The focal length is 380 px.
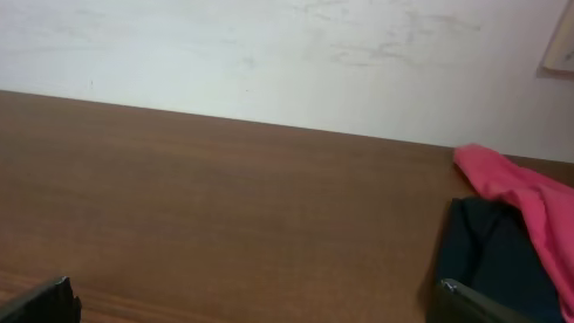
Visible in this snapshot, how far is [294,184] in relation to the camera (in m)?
0.481

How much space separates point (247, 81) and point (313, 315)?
0.404 meters

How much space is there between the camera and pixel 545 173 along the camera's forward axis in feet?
2.015

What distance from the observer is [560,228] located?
38.7cm

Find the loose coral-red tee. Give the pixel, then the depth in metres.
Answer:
[554,213], 0.409 metres

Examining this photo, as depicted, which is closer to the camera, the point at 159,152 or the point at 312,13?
the point at 159,152

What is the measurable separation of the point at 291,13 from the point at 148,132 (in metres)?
0.278

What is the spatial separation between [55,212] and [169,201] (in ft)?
0.380

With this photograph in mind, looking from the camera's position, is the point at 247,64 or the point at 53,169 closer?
the point at 53,169

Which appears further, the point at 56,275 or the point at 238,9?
the point at 238,9

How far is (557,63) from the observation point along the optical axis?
1.918ft

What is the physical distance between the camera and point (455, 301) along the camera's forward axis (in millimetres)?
88

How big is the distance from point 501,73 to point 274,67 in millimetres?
341

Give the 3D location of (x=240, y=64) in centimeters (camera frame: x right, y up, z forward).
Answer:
(-7.5, 15.4, 60.0)

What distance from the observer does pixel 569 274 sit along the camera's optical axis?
0.340 meters

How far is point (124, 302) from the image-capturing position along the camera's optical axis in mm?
291

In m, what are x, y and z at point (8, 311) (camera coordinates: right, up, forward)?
(-0.052, -0.028, 0.066)

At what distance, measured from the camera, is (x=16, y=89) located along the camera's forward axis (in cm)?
62.6
